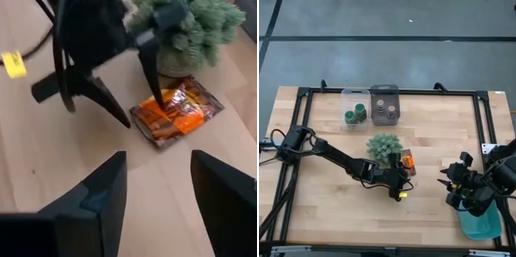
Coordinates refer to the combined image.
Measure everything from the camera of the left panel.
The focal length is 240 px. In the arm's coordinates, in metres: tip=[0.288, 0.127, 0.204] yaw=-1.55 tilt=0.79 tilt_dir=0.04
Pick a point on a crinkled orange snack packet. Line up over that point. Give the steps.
Crinkled orange snack packet: pixel (175, 112)
Spot straight below the gripper: (150, 210)
Error right in the image ≈ 0.039 m
Error up in the image ≈ 0.129 m
Image right, in the arm's axes = (cos(yaw), sin(yaw)) = (cos(-1.55), sin(-1.55)) = (0.021, -1.000)
Image up, in the arm's axes = (-sin(yaw), cos(yaw)) = (1.000, 0.021)
Move = error right × image right + error up × image up = 0.039 × (0.021, -1.000) + 0.129 × (1.000, 0.021) = (0.130, -0.036) m
Target = tip + move = (0.288, 0.127) + (0.130, -0.036) = (0.418, 0.091) m
Length of the move = √(0.130² + (-0.036)²) = 0.135 m
Already lined up (within 0.02 m)? 0.135 ≥ 0.02, so no
